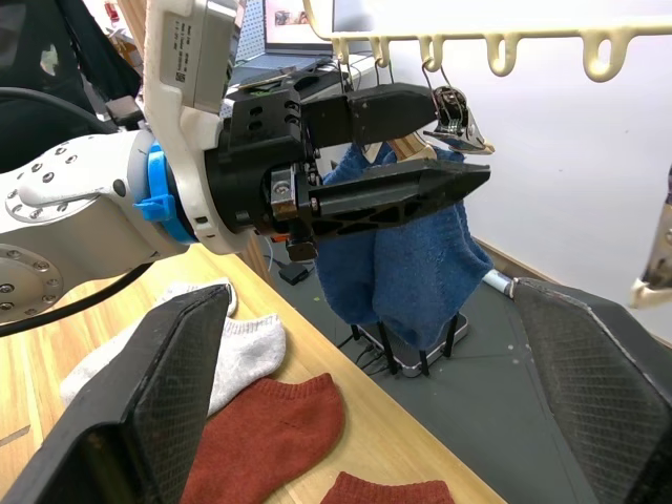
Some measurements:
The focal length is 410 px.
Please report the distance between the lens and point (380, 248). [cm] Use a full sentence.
The camera sees point (380, 248) at a depth of 24.8cm.
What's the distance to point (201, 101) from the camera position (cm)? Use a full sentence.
From where the picture was taken, point (201, 101) is about 14.7cm away.
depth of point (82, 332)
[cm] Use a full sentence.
Judging by eye, point (82, 332) is 45.1cm from the camera.
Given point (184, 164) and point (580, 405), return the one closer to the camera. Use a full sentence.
Between point (184, 164) and point (580, 405), the one that comes first in depth is point (580, 405).
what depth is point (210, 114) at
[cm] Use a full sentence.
From where the picture was taken, point (210, 114) is about 15.4cm away.
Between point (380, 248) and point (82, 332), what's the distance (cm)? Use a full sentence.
The 3D distance between point (380, 248) and point (82, 332) comes to 38.0cm.
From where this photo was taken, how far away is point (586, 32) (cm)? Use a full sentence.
From the viewpoint of this photo, point (586, 32) is 11.3cm away.
